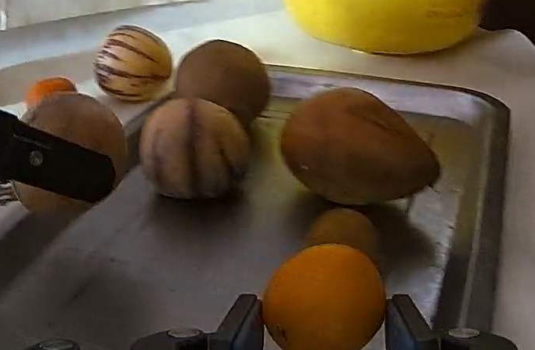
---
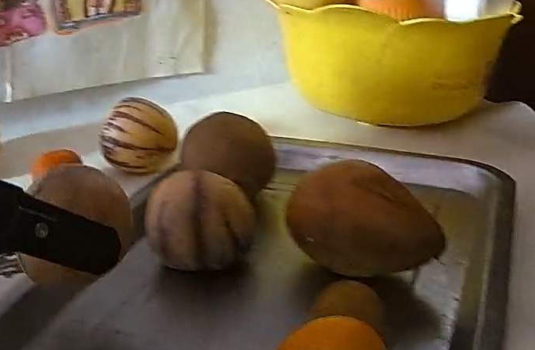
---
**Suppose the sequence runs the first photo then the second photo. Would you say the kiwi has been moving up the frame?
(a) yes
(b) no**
(b) no

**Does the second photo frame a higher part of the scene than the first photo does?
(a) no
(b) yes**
(b) yes

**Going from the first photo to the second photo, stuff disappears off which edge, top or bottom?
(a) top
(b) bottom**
(b) bottom

